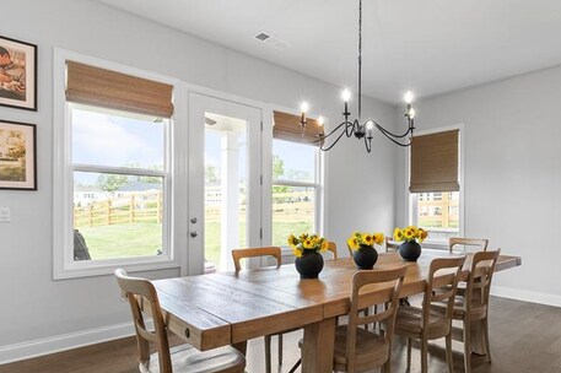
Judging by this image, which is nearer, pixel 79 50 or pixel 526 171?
pixel 79 50

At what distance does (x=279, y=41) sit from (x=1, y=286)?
3.28 metres

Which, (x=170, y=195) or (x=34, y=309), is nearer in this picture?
(x=34, y=309)

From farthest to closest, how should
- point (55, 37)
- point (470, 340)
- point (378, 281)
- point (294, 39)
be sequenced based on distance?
point (294, 39) > point (55, 37) > point (470, 340) > point (378, 281)

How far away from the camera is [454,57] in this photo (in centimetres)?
408

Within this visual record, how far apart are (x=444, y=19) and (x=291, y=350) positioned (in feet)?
10.9

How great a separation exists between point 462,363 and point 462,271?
2.68 ft

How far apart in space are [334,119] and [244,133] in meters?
1.51

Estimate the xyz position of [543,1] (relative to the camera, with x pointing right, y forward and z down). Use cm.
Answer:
(226, 293, -159)

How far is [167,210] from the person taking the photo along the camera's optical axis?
373 cm

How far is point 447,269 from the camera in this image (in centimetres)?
232

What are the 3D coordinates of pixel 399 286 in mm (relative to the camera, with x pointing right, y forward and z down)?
(634, 1798, 532)

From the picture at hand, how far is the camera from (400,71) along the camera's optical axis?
4624mm

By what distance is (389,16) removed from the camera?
3.34m

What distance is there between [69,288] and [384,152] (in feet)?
15.2

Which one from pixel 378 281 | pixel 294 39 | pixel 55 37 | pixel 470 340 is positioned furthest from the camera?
pixel 294 39

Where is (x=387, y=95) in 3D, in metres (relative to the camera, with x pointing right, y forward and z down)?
(1.69, 5.54, -1.42)

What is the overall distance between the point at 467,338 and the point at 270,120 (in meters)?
3.17

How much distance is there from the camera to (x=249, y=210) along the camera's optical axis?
423cm

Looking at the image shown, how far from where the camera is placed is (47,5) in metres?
3.25

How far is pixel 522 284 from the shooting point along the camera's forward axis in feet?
14.1

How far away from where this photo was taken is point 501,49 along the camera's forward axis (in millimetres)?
3827

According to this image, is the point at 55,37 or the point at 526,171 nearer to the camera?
the point at 55,37
